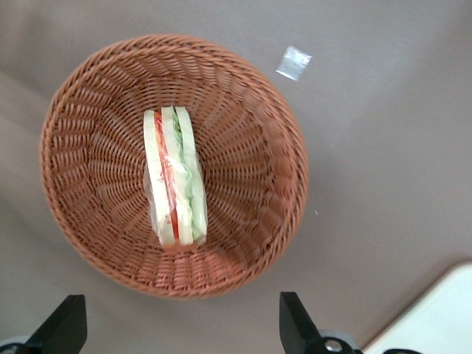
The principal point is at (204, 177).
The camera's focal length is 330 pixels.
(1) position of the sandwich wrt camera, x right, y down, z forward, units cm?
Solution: (-2.8, 0.0, 31.6)
